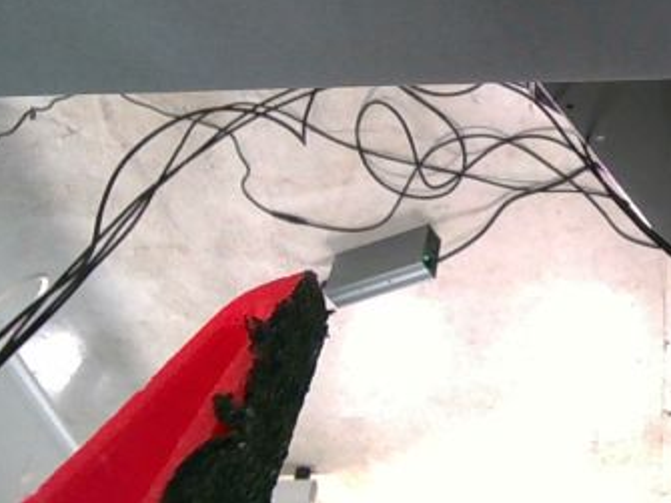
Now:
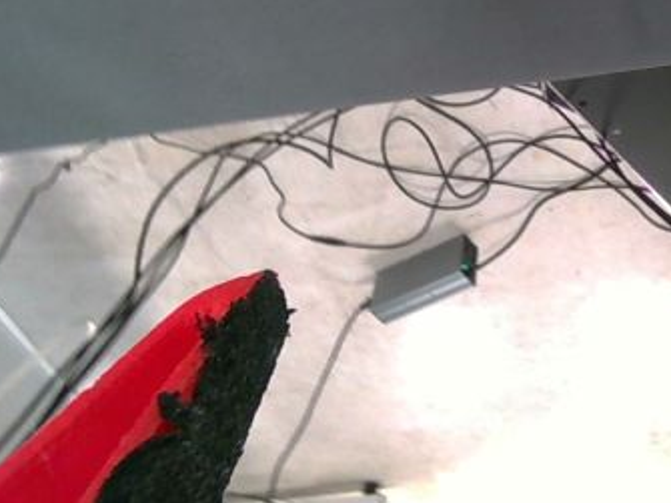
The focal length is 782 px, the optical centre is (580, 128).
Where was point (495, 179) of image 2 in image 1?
[467, 173]
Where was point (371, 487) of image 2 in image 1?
[303, 472]
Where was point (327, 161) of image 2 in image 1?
[300, 137]
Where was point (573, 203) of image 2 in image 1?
[542, 204]
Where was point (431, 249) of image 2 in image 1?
[394, 236]
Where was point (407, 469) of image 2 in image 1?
[342, 457]
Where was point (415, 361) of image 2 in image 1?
[364, 348]
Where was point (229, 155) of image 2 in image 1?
[200, 121]
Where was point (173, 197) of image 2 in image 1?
[137, 159]
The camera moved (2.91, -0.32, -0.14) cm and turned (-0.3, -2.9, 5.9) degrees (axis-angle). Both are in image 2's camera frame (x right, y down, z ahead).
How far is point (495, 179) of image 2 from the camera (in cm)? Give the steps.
In image 1: (467, 173)
Lens distortion: small
Without the rotation = (467, 173) rotated by (0.3, 2.9, -5.9) degrees = (512, 178)
Parallax in x = 512 - 495 = 17 px
Pixels from centre = 512 - 580 = -68 px
Depth = (focal length * move right - pixels from centre * move ahead) / parallax = (782 * 2.91 - (-68) * (-0.14)) / 17 = (2275.62 - 9.52) / 17 = 2266.1 / 17 = 133.3 cm
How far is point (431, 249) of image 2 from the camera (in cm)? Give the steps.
In image 1: (394, 236)
Lens distortion: small
Without the rotation = (394, 236) rotated by (0.3, 2.9, -5.9) degrees = (447, 247)
Parallax in x = 447 - 431 = 16 px
Pixels from centre = 447 - 580 = -133 px
Depth = (focal length * move right - pixels from centre * move ahead) / parallax = (782 * 2.91 - (-133) * (-0.14)) / 16 = (2275.62 - 18.62) / 16 = 2257 / 16 = 141.1 cm
